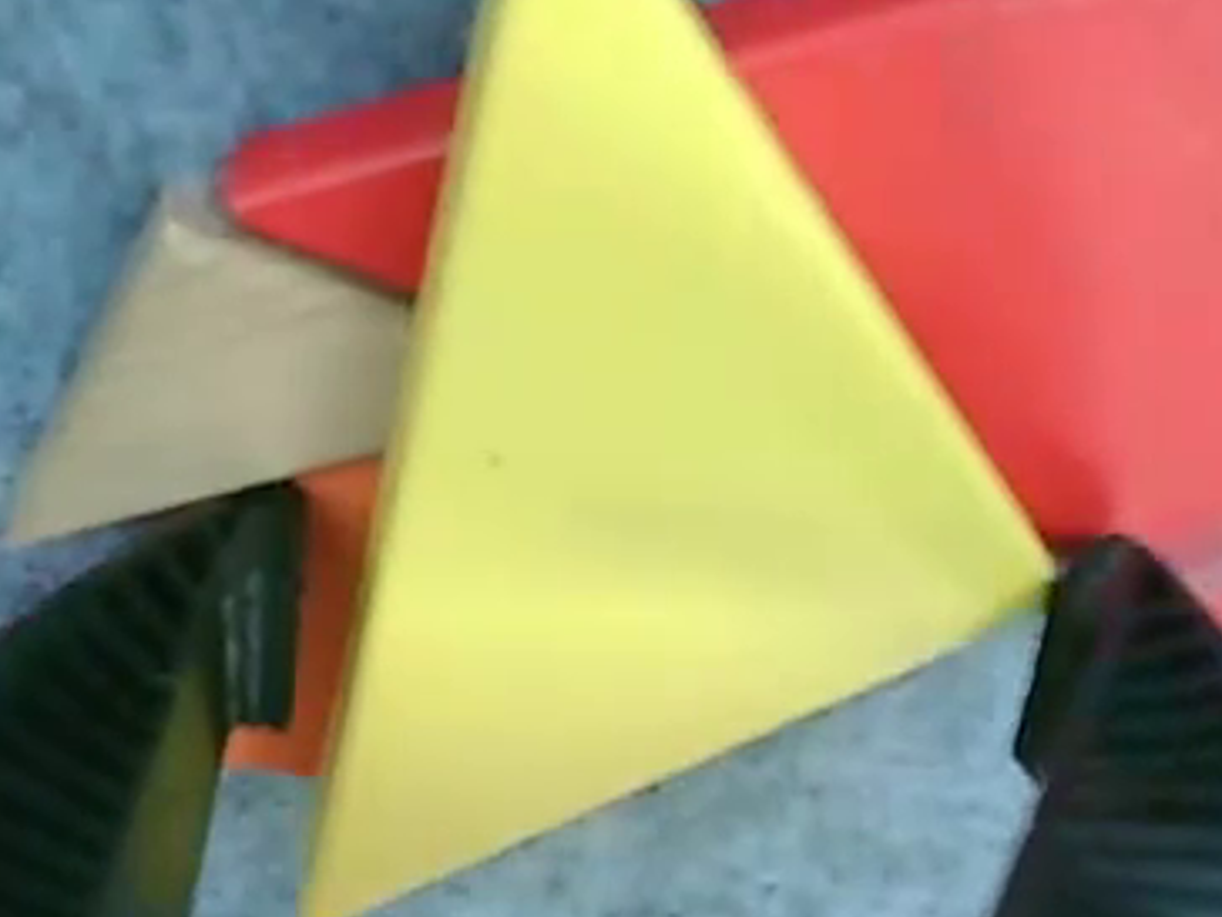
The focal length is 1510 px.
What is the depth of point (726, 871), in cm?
15.3
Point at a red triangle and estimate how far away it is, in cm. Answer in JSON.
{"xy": [1039, 112], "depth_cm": 9.6}
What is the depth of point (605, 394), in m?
0.095
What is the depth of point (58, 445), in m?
0.111
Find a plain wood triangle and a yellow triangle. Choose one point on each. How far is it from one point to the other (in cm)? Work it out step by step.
Plain wood triangle: pixel (240, 364), depth: about 10.6 cm
Yellow triangle: pixel (689, 505), depth: about 10.1 cm
Difference across the image: about 3.2 cm
Depth difference = 10.6 - 10.1 = 0.5 cm
Distance = sqrt(difference across the image^2 + depth difference^2) = sqrt(3.2^2 + 0.5^2) = 3.2 cm
